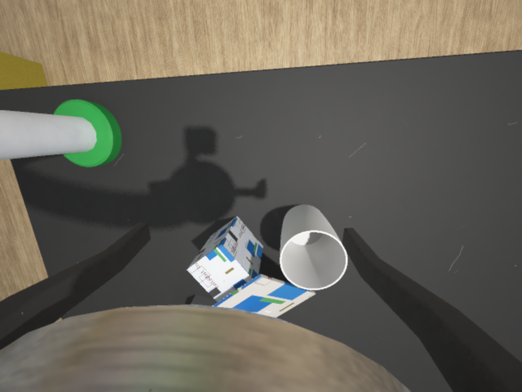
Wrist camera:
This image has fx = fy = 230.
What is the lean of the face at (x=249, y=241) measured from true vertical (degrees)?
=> 0
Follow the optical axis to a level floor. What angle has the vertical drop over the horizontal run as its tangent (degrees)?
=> 74
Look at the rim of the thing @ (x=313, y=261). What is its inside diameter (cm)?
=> 7
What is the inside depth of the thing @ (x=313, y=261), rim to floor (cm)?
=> 10
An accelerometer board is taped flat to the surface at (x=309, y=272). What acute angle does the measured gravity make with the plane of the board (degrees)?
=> 1
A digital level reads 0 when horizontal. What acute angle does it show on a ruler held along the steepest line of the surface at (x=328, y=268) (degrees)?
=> 89
